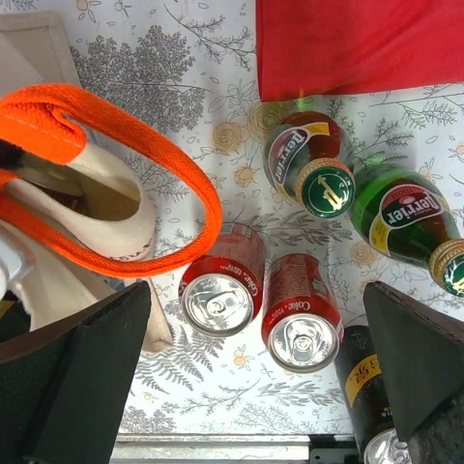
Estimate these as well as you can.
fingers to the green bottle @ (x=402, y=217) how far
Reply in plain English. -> Roughly 5.2 in.
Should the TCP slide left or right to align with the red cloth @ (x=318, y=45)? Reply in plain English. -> That's right.
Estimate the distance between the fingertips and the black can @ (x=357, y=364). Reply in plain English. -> My estimate: 9.3 in.
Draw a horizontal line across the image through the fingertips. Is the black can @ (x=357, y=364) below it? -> Yes.
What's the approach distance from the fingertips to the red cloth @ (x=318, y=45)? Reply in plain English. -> Around 9.5 in forward.
